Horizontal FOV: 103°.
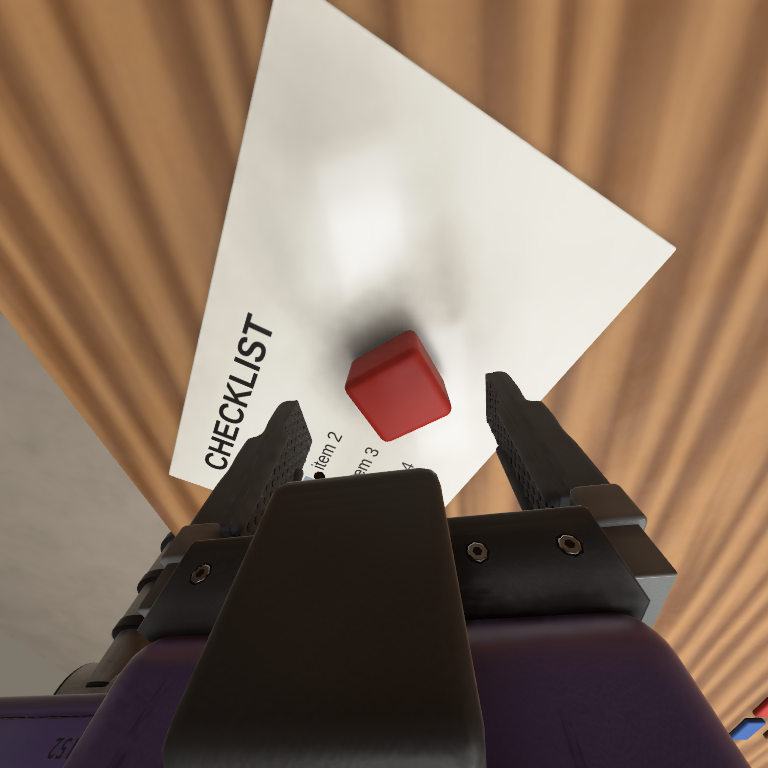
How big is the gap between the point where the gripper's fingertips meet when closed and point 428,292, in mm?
92

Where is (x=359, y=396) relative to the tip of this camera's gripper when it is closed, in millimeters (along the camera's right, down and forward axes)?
(-20, -5, 35)

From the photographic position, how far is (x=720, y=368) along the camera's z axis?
0.228m

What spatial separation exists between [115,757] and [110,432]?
0.314 m

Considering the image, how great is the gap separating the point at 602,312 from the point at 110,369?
1.233 feet

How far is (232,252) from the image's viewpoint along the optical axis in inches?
7.71

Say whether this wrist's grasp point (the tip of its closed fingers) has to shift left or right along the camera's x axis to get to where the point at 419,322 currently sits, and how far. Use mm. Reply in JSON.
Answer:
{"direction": "right", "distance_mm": 21}

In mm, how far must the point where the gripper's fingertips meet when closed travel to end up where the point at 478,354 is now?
100

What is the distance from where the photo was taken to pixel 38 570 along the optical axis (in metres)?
1.795

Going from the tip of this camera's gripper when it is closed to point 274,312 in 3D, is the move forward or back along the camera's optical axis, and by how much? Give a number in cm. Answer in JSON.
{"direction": "forward", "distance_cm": 5.6}

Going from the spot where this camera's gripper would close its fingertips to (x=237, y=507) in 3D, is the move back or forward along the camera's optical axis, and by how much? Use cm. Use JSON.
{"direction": "back", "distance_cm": 6.1}

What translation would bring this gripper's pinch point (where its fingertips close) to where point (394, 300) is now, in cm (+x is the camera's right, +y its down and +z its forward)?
(0.3, -7.1, 5.0)

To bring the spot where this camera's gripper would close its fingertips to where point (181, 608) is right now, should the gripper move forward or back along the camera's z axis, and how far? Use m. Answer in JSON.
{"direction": "back", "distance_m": 0.096}

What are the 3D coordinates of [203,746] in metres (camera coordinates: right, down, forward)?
(-0.017, 0.034, 0.028)

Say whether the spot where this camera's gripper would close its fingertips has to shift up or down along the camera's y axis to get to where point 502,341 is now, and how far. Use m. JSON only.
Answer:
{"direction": "up", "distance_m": 0.044}

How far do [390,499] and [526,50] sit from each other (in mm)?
223

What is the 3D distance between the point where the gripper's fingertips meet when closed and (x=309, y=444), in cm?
4.9

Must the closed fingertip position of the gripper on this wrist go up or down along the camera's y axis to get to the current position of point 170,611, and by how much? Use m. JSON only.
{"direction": "down", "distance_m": 0.033}

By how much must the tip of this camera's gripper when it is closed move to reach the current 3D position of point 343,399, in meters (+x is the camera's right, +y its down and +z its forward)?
(-0.038, -0.001, 0.089)

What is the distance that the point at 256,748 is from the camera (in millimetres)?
28
